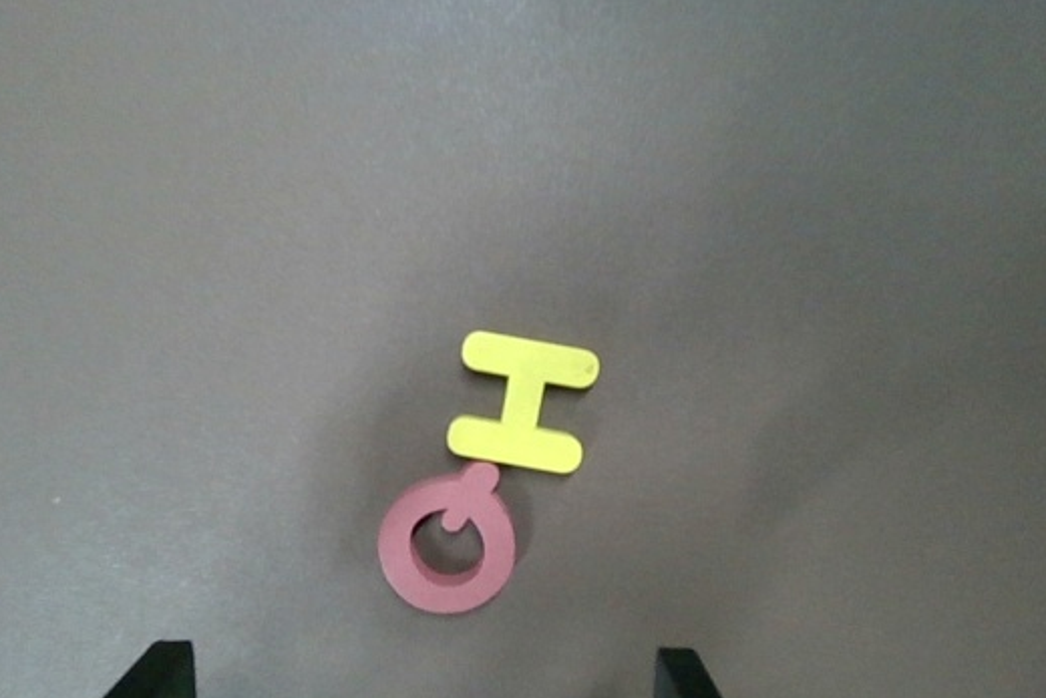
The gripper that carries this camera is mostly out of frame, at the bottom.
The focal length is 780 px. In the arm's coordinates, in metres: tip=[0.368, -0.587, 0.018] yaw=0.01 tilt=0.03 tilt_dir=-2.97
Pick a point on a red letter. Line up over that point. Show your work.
Red letter: pixel (447, 544)
Where the gripper would land: (437, 630)
Offset right in the picture: about 0.003 m
Offset up in the picture: about 0.022 m
Picture right, in the arm's axes = (cos(yaw), sin(yaw)) = (cos(0.01), sin(0.01)) = (1.000, 0.010)
Picture up, in the arm's axes = (-sin(yaw), cos(yaw)) = (-0.010, 1.000)
Move = offset right * picture right + offset up * picture up = 0.003 * (1.000, 0.010) + 0.022 * (-0.010, 1.000) = (0.003, 0.022) m
New position = tip + move = (0.368, -0.587) + (0.003, 0.022) = (0.371, -0.565) m
Length of the move = sqrt(0.003^2 + 0.022^2) = 0.022 m
Lined up to begin with (within 0.02 m)? 0.022 >= 0.02, so no
